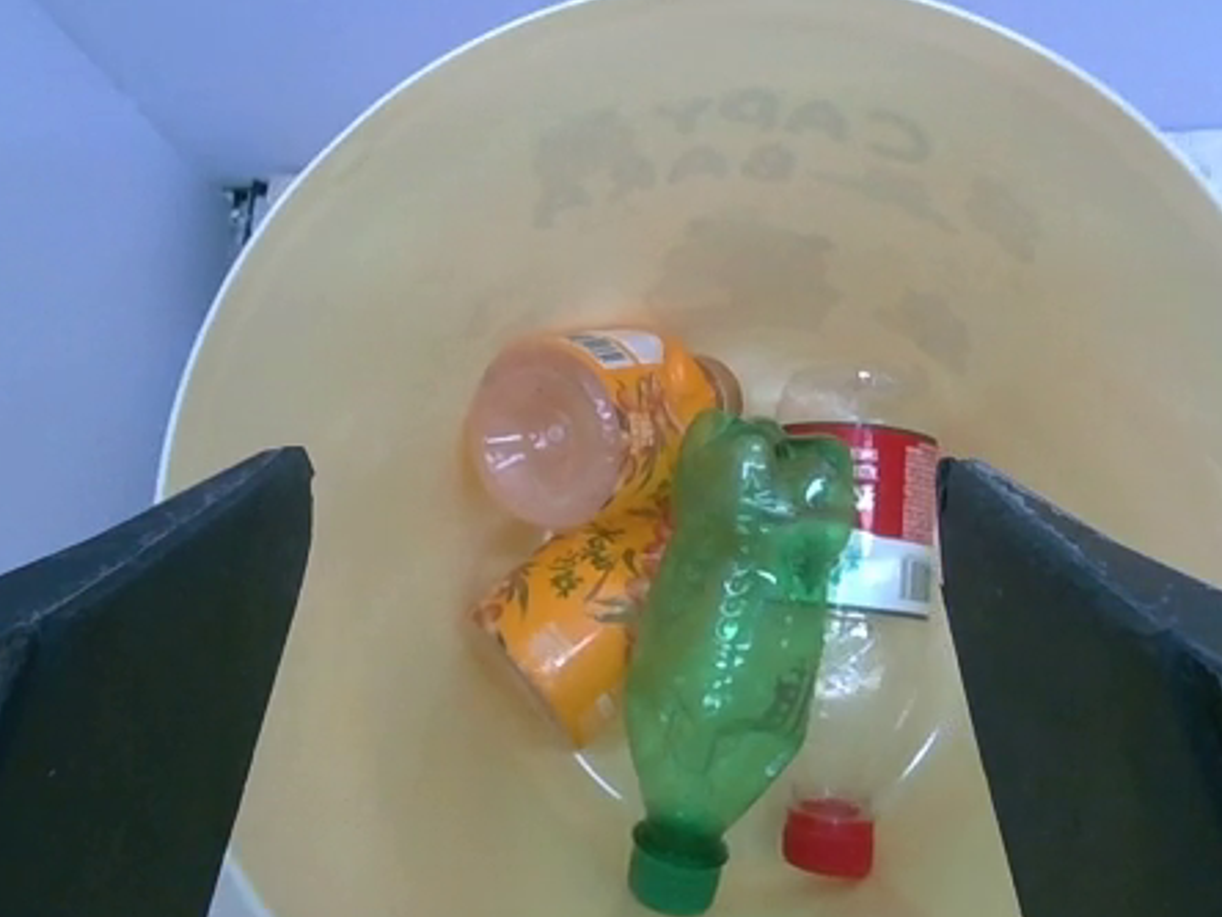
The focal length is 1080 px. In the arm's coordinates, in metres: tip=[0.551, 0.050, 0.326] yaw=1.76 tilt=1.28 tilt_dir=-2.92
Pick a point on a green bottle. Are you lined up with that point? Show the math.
Green bottle: pixel (725, 665)
Where the gripper would land if lowered straight down: (709, 653)
Offset right in the image ≈ 0.005 m
Offset up in the image ≈ -0.003 m
Image right, in the arm's axes = (cos(yaw), sin(yaw)) = (cos(1.76), sin(1.76)) = (-0.188, 0.982)
Image up, in the arm's axes = (-sin(yaw), cos(yaw)) = (-0.982, -0.188)
Move = offset right · image right + offset up · image up = 0.005 · (-0.188, 0.982) + (-0.003) · (-0.982, -0.188) = (0.002, 0.005) m
Target = tip + move = (0.551, 0.050) + (0.002, 0.005) = (0.553, 0.055) m
Length of the move = √(0.002² + 0.005²) = 0.005 m
Lined up (within 0.02 m)? 0.005 < 0.02, so yes
